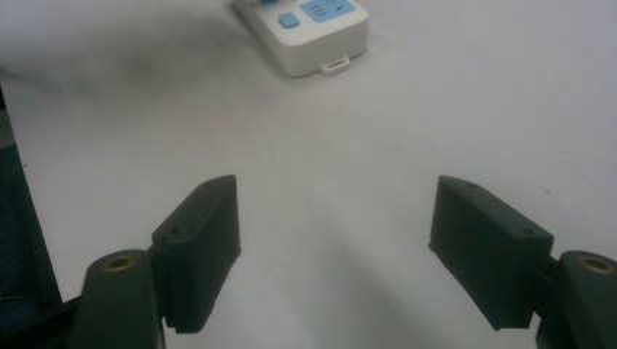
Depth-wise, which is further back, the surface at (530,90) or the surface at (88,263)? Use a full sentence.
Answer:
When the surface at (530,90) and the surface at (88,263) are compared by camera distance, the farther is the surface at (530,90).
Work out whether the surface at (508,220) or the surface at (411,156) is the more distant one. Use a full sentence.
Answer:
Comparing how far the surface at (508,220) and the surface at (411,156) are from the camera, the farther is the surface at (411,156).
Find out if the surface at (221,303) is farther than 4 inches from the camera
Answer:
yes
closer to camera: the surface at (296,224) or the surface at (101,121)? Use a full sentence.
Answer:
Comparing the surface at (296,224) with the surface at (101,121), the nearer to the camera is the surface at (296,224).
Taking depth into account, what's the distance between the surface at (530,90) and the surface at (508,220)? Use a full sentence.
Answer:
Measured point to point, the surface at (530,90) and the surface at (508,220) are 7 inches apart.
